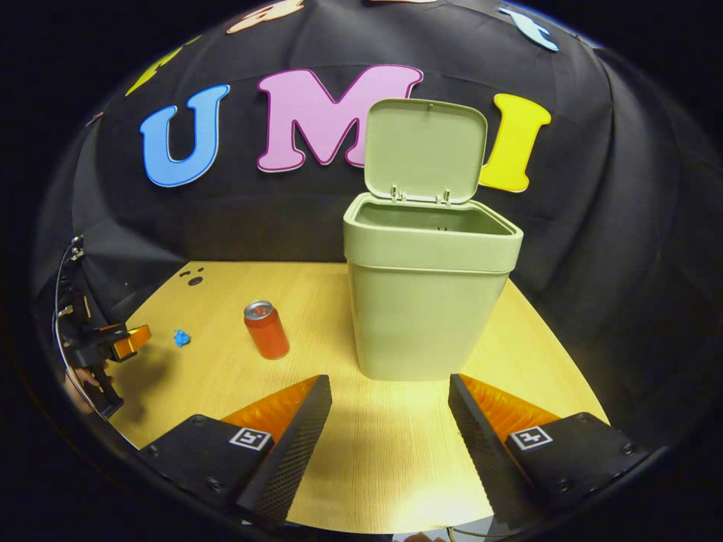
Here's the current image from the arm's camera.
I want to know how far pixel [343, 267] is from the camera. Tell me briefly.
Pixel [343, 267] lies at roughly 70.0 cm from the camera.

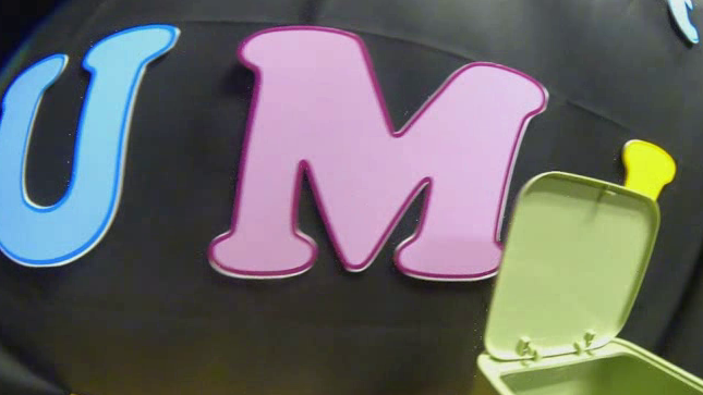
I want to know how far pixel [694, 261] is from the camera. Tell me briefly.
Pixel [694, 261] lies at roughly 46.9 cm from the camera.

